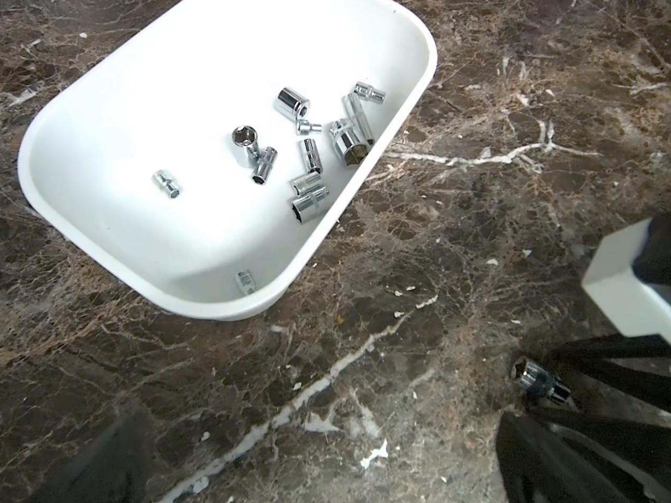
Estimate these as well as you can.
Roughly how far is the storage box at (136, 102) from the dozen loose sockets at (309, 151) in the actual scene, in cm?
~11.9 centimeters
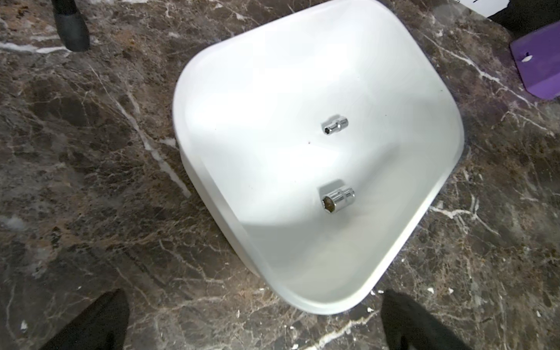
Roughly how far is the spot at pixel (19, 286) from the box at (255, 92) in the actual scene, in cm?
~20.0 centimeters
